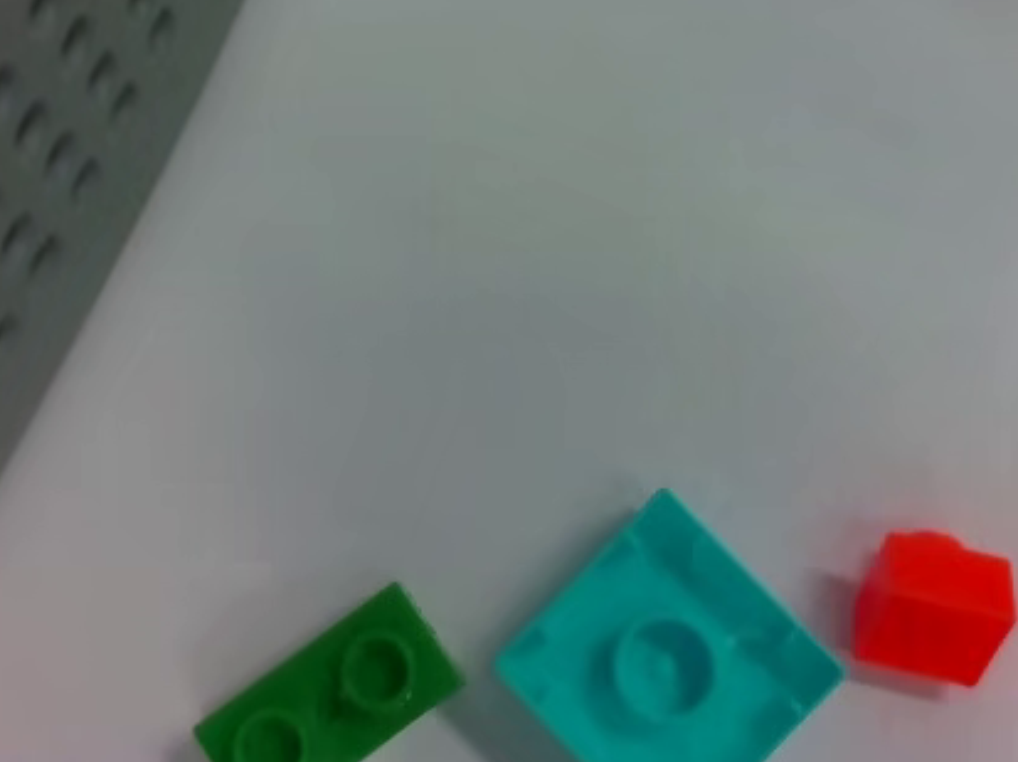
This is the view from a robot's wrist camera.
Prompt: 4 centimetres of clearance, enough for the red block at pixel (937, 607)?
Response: yes

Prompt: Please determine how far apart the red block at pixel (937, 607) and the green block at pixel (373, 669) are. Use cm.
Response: 7.0 centimetres

